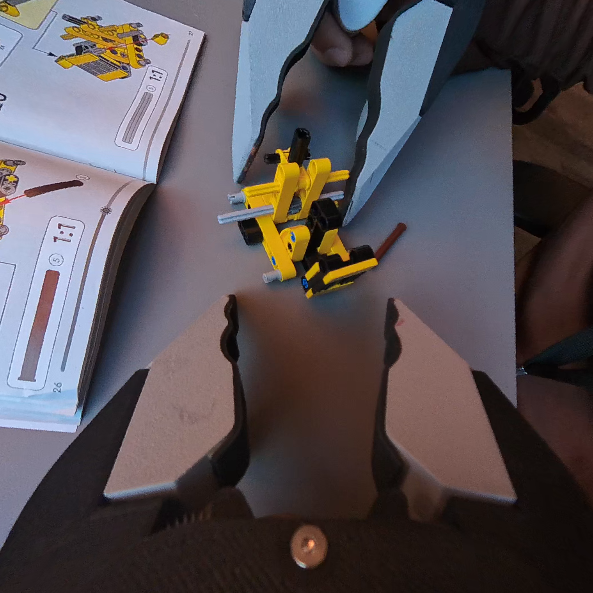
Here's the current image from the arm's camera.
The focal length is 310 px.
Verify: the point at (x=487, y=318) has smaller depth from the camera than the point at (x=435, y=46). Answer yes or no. no
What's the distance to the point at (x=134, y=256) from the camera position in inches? 6.0 in
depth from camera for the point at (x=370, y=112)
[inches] 6.7 in
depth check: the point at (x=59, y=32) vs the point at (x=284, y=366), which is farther the point at (x=59, y=32)
